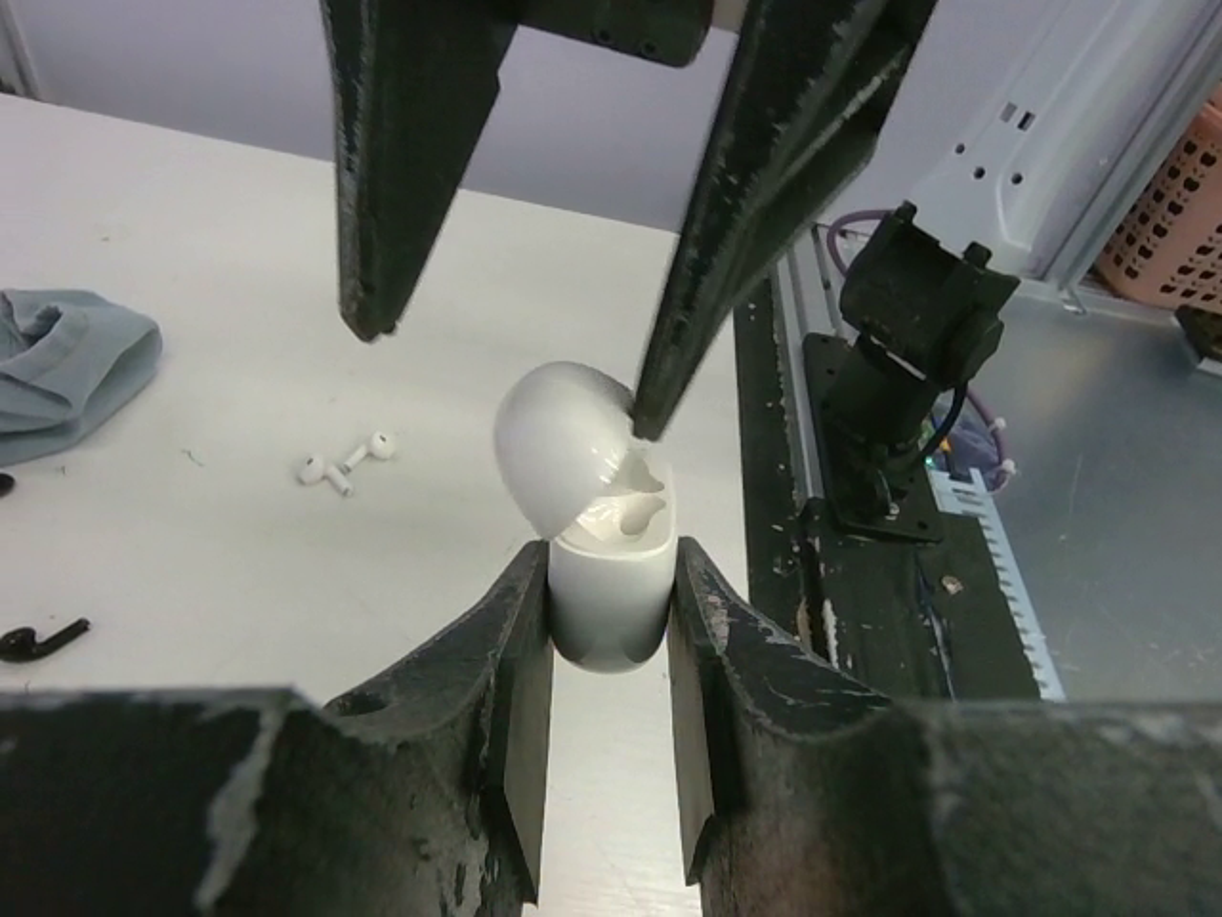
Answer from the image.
Q: Measure the width of the white charging case at (608,597) from the image.
A: 0.022 metres
Q: which is nearer, the black earbud at (21,644) or the white charging case at (608,597)
A: the white charging case
Q: What's your best estimate of how long the white charging case at (608,597) is?
A: 0.051 metres
